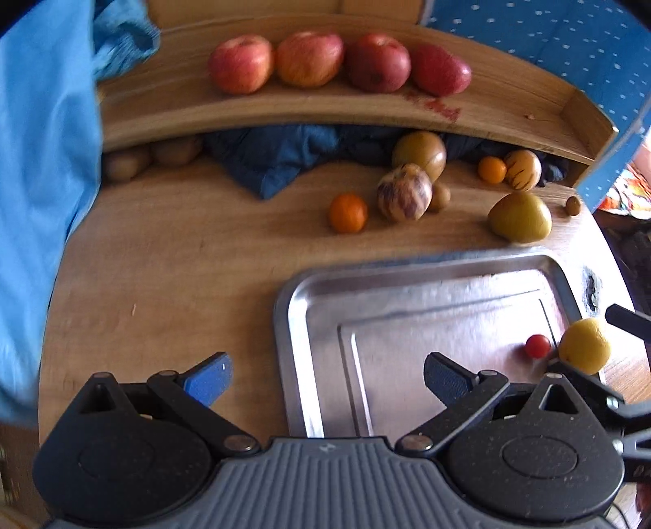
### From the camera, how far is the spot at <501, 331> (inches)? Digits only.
8.9

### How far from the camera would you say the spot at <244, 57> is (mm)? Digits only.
202

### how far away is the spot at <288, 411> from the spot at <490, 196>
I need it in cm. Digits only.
30.7

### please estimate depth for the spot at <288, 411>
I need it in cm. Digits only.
17.5

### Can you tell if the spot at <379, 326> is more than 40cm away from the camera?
No

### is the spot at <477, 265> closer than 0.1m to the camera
No

